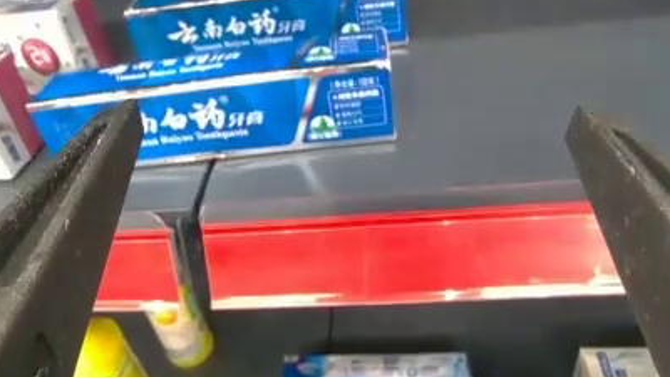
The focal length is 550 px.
* **depth offset the point at (551, 332) relative to the blue boxes at (237, 111):** 40.9 cm
* **the point at (354, 49) distance to camera:** 26.2 cm
* **nearer the camera, the point at (340, 141) or the point at (620, 27):** the point at (340, 141)
